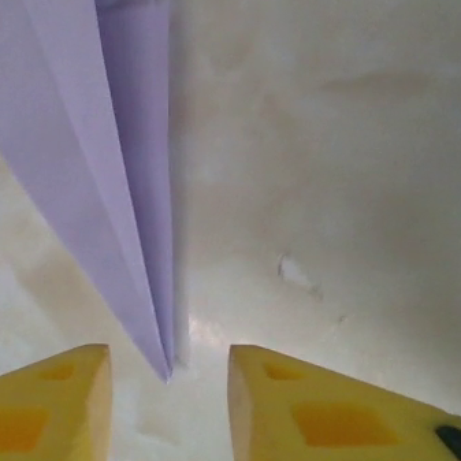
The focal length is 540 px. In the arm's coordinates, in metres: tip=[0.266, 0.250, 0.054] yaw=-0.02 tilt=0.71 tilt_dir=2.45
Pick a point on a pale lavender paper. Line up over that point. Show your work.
Pale lavender paper: pixel (17, 32)
Spot straight below the gripper: (273, 308)
Gap right in the image ≈ -0.087 m
Gap up in the image ≈ 0.077 m
Image right, in the arm's axes = (cos(yaw), sin(yaw)) = (cos(-0.02), sin(-0.02)) = (1.000, -0.020)
Image up, in the arm's axes = (-sin(yaw), cos(yaw)) = (0.020, 1.000)
Move = gap right × image right + gap up × image up = -0.087 × (1.000, -0.020) + 0.077 × (0.020, 1.000) = (-0.085, 0.079) m
Target = tip + move = (0.266, 0.250) + (-0.085, 0.079) = (0.181, 0.329) m
Length of the move = √((-0.085)² + 0.079²) = 0.116 m
Lined up to begin with (within 0.02 m)? 0.116 ≥ 0.02, so no
